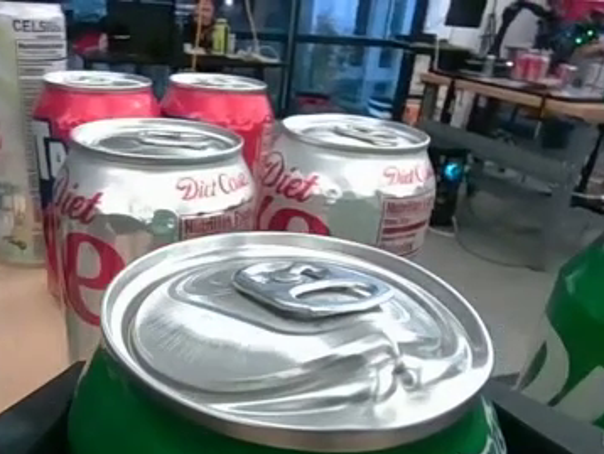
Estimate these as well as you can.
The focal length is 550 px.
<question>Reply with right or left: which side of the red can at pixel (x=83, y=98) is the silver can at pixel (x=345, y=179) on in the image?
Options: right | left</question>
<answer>right</answer>
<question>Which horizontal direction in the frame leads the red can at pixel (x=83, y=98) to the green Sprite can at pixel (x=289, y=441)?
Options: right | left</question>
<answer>right</answer>
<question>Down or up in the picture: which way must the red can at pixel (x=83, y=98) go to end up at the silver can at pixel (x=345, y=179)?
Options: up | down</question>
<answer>down</answer>
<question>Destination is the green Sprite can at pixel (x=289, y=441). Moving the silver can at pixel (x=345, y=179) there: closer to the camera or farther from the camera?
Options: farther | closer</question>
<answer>closer</answer>
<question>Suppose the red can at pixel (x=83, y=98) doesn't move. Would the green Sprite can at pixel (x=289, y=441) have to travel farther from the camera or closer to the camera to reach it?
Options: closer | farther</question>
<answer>farther</answer>
